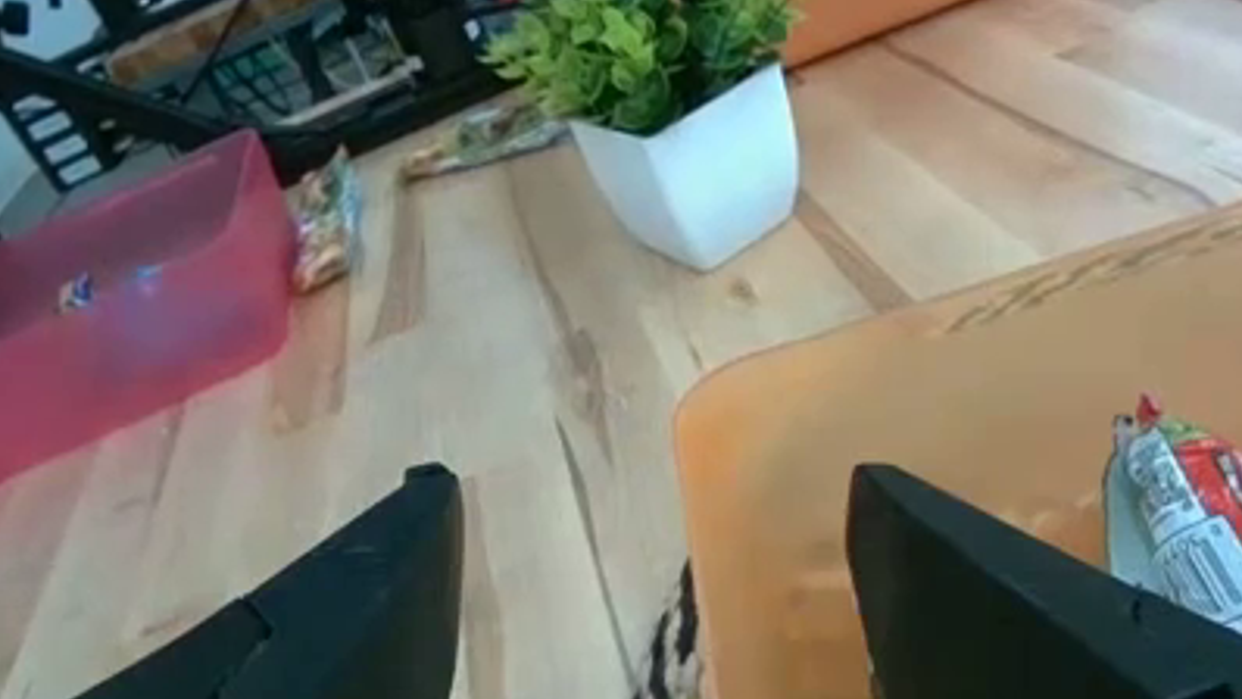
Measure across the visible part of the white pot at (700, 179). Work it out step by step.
Real span ≈ 7.8 cm
Edge pixels: (610, 204), (796, 151)
Span in the image = sqrt((796 - 610)^2 + (204 - 151)^2) = 193 px
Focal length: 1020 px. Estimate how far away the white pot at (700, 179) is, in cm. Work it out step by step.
Depth = focal length * real span / span in the image = 1020 * 7.8 / 193 = 41.2 cm
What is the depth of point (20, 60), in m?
0.655
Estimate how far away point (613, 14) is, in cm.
34.2
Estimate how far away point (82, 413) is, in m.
0.494
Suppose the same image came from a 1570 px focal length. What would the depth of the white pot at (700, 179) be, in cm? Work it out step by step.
Depth = focal length * real span / span in the image = 1570 * 7.8 / 193 = 63.5 cm
